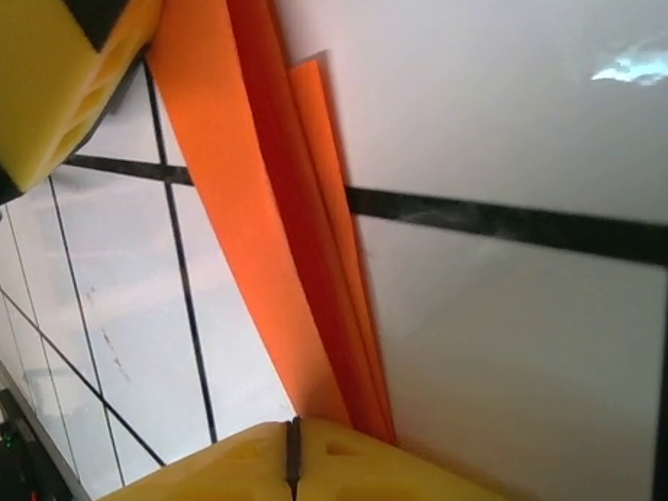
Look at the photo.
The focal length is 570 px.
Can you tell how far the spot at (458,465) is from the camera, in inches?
3.1
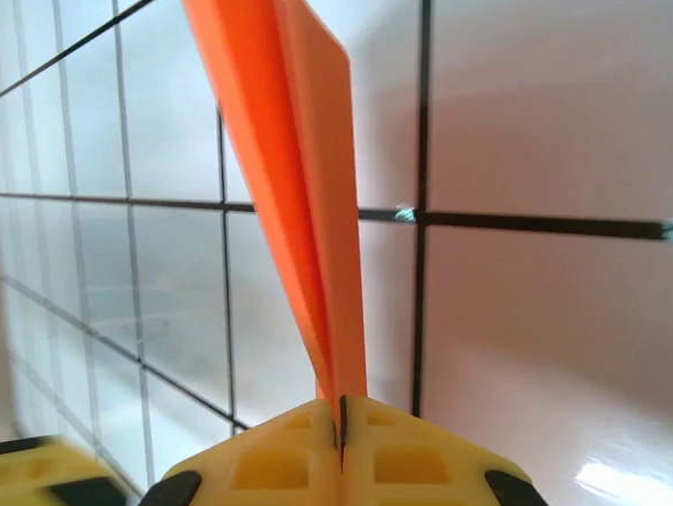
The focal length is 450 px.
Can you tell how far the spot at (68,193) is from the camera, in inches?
13.2
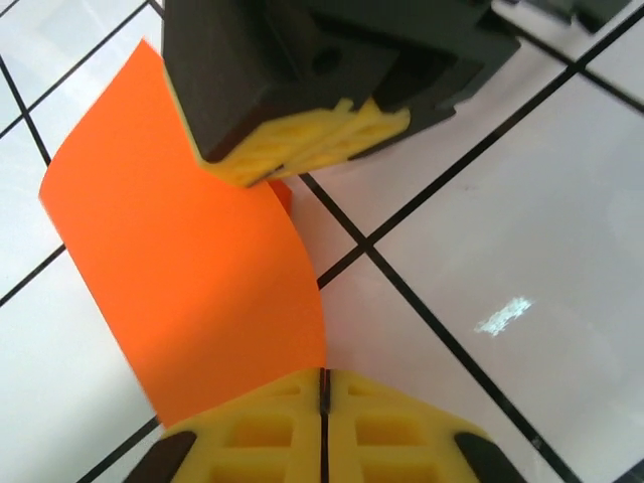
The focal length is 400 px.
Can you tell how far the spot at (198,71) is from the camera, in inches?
3.4
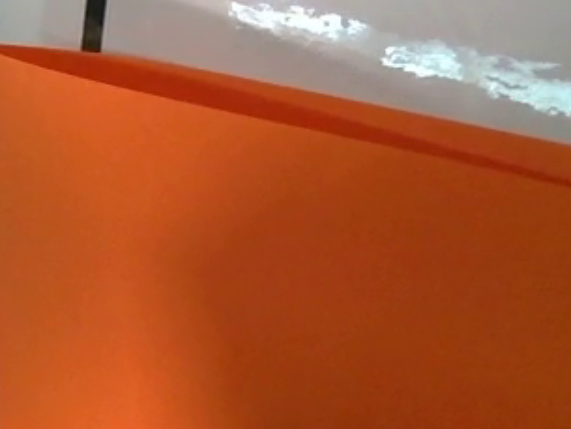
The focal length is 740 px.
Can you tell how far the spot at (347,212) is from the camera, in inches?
3.2
